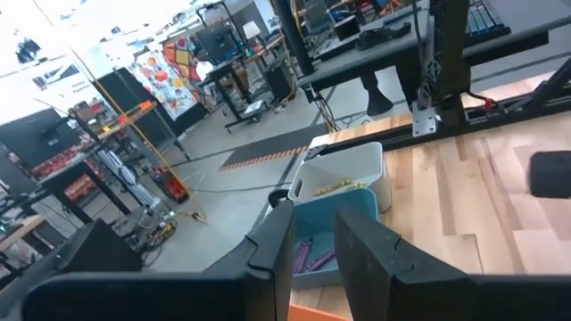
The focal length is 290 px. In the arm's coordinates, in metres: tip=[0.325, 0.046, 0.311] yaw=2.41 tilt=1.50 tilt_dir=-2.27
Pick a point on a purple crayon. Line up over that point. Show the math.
Purple crayon: pixel (318, 263)
Spot straight below the gripper: below the image
Offset right in the image ~ -0.096 m
Offset up in the image ~ 0.298 m
Image right, in the arm's axes = (cos(yaw), sin(yaw)) = (cos(2.41), sin(2.41)) = (-0.744, 0.668)
Image up, in the arm's axes = (-sin(yaw), cos(yaw)) = (-0.668, -0.744)
Move = offset right * image right + offset up * image up = -0.096 * (-0.744, 0.668) + 0.298 * (-0.668, -0.744) = (-0.128, -0.286) m
Target = tip + move = (0.325, 0.046) + (-0.128, -0.286) = (0.197, -0.240) m
Length of the move = sqrt((-0.128)**2 + (-0.286)**2) = 0.313 m
Lined up before moving (within 0.02 m)? 0.313 >= 0.02, so no
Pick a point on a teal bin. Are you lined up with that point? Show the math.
Teal bin: pixel (314, 213)
Spot straight below the gripper: below the image
Offset right in the image ~ -0.074 m
Offset up in the image ~ 0.369 m
Image right, in the arm's axes = (cos(yaw), sin(yaw)) = (cos(2.41), sin(2.41)) = (-0.744, 0.668)
Image up, in the arm's axes = (-sin(yaw), cos(yaw)) = (-0.668, -0.744)
Move = offset right * image right + offset up * image up = -0.074 * (-0.744, 0.668) + 0.369 * (-0.668, -0.744) = (-0.191, -0.324) m
Target = tip + move = (0.325, 0.046) + (-0.191, -0.324) = (0.134, -0.278) m
Length of the move = sqrt((-0.191)**2 + (-0.324)**2) = 0.376 m
Lined up (within 0.02 m)? 0.376 >= 0.02, so no
